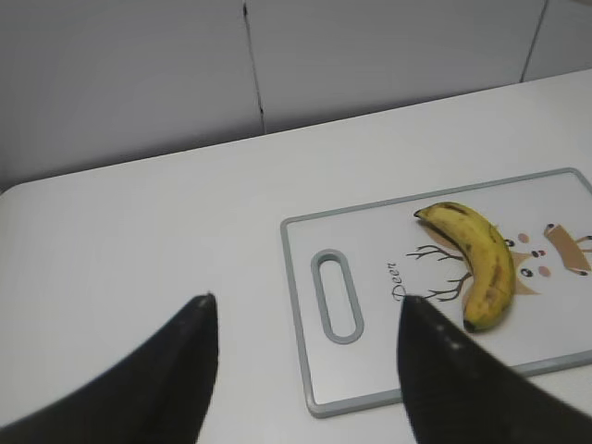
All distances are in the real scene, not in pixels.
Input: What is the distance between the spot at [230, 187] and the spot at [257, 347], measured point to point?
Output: 22.8 centimetres
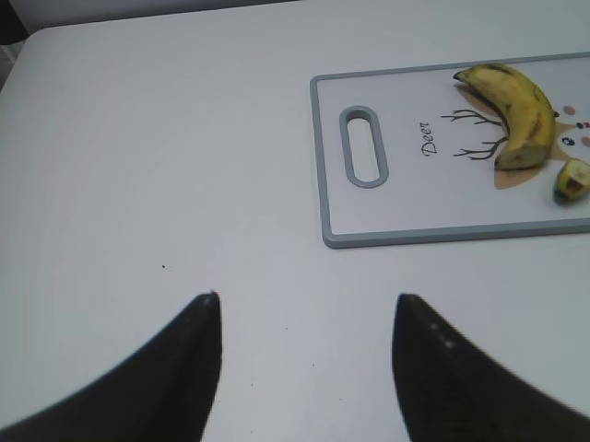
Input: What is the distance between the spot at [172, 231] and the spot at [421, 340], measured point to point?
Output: 34.7 centimetres
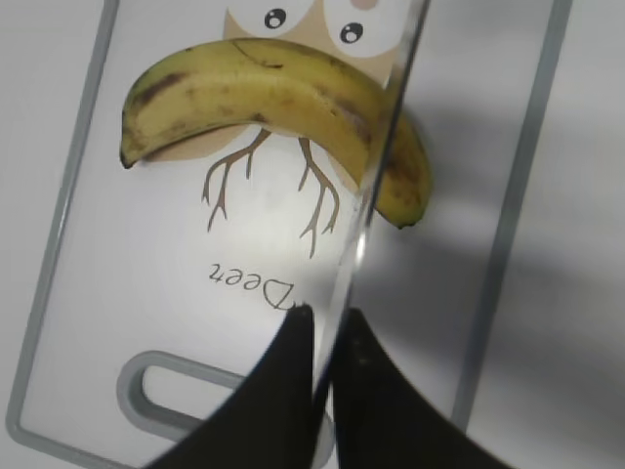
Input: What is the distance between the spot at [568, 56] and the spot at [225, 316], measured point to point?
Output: 19.8 centimetres
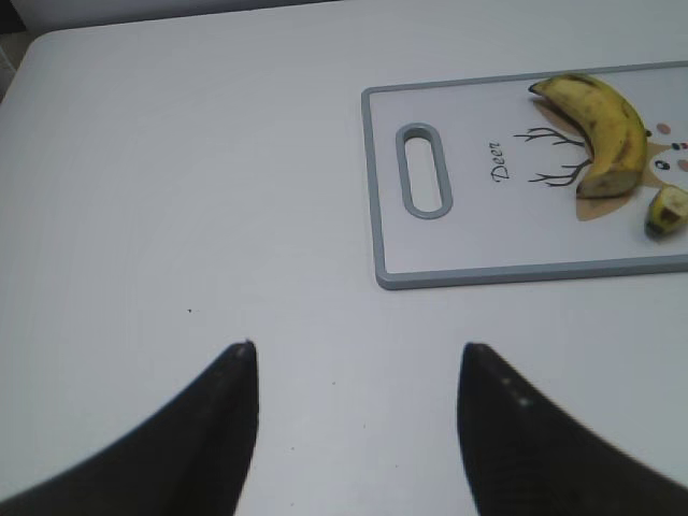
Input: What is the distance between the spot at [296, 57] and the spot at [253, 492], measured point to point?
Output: 42.3 centimetres
